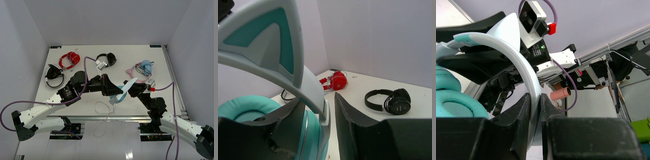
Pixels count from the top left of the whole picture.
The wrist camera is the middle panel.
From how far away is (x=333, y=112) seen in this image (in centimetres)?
55.6

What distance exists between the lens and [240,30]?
0.057 meters

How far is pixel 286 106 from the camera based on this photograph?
0.324 ft

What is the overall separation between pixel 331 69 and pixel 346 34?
31.3 centimetres

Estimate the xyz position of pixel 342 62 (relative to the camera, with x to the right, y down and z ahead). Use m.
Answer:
(0.122, -0.142, 0.936)

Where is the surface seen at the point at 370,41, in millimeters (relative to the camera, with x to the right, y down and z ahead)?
(242, -217, 705)

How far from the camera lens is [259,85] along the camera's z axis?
0.757 metres

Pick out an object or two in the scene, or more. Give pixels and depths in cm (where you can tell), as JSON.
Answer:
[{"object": "cat ear", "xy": [268, 36], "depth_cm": 6.0}, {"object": "teal cup", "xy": [258, 110]}]

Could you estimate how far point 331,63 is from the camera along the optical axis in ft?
3.402

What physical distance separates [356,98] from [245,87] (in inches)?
23.35

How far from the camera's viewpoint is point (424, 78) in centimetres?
57.9

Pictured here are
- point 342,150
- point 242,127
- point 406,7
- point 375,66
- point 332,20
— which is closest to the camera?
point 242,127

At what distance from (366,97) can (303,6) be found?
0.680m

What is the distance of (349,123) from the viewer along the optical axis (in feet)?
0.215

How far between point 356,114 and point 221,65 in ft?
2.493

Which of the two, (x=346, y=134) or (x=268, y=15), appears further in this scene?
(x=346, y=134)

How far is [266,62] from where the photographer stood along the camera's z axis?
0.067 metres

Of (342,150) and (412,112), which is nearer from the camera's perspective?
(342,150)
